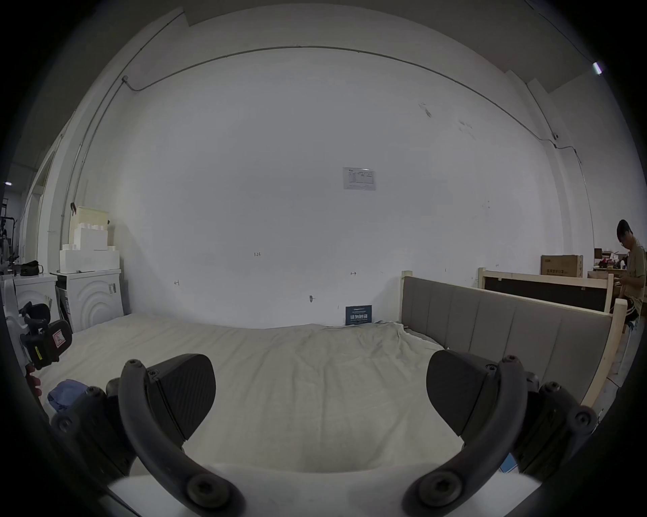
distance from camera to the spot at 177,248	1.11 m
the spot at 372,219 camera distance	1.22 m
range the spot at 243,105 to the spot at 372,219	1.38 m
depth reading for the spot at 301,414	0.41 m
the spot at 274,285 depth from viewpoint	1.17 m
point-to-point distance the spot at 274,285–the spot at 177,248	0.78 m
